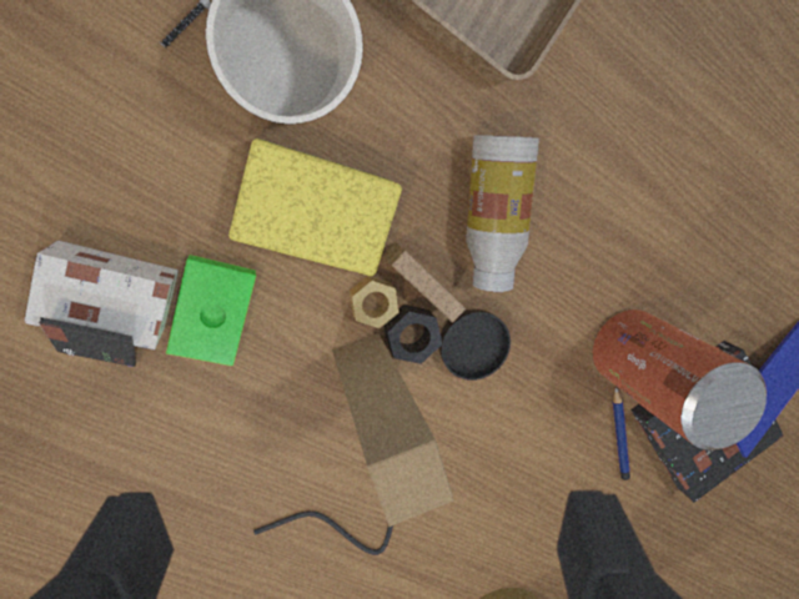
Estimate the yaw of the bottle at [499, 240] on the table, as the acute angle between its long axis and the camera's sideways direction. Approximately 88 degrees.
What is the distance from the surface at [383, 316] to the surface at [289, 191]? Approximately 117 mm.
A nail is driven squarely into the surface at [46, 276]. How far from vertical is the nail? Approximately 0 degrees.
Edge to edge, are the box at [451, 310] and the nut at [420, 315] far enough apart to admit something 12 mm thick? No.
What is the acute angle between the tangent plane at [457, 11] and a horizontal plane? Approximately 0 degrees.
